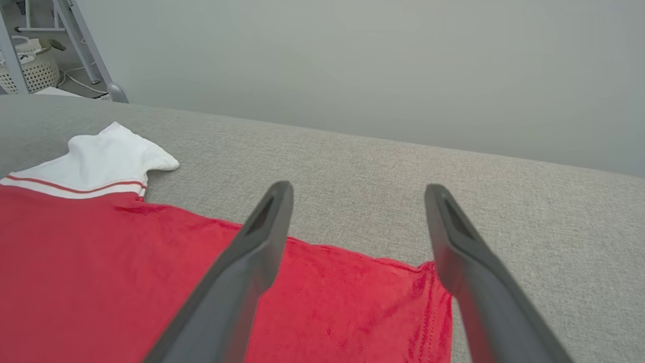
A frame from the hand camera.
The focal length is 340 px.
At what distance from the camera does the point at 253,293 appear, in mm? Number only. 80
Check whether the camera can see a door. No
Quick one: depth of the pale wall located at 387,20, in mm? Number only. 488
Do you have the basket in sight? Yes
